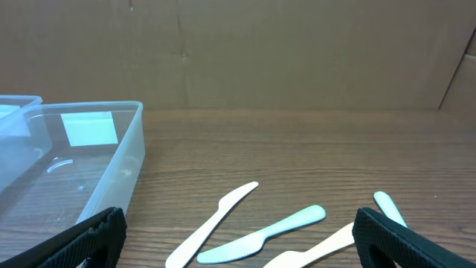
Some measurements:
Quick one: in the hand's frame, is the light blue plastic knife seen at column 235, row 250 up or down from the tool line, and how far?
Down by 6.5 inches.
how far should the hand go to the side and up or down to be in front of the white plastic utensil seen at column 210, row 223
Left by 1.3 inches and down by 6.4 inches.
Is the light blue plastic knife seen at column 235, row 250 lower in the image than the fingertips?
Yes.
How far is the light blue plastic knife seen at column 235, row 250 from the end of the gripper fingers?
8.1 inches.
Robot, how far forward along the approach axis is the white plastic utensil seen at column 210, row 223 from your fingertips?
6.3 inches.
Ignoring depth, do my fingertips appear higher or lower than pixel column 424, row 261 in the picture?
Higher.
